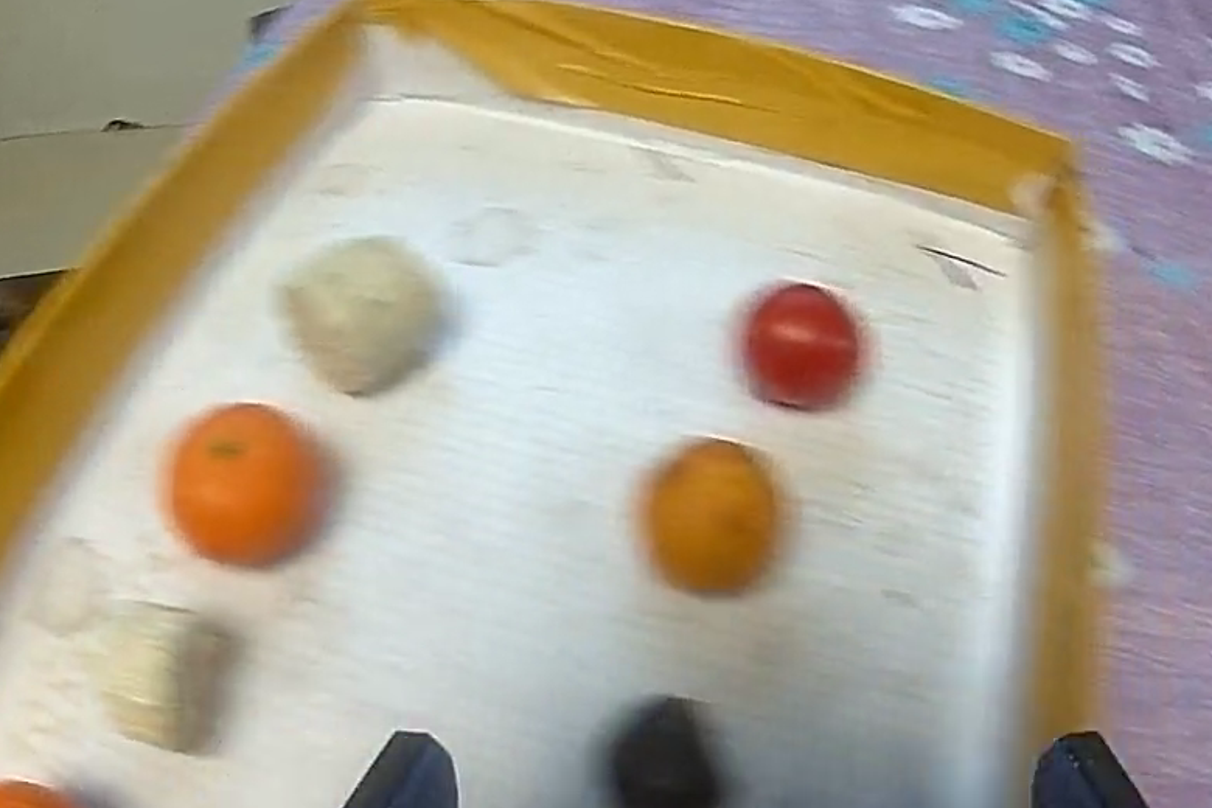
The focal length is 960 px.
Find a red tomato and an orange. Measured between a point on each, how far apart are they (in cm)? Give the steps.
Red tomato: pixel (802, 336), depth ≈ 21.8 cm
Orange: pixel (241, 482), depth ≈ 17.4 cm
Offset across the image ≈ 11.9 cm
Depth offset = 21.8 - 17.4 = 4.4 cm
Total distance = √(offset across the image² + depth offset²) = √(11.9² + 4.4²) = 12.7 cm
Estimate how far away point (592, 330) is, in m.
0.241
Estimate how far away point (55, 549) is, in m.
0.182
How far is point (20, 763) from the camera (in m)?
0.155
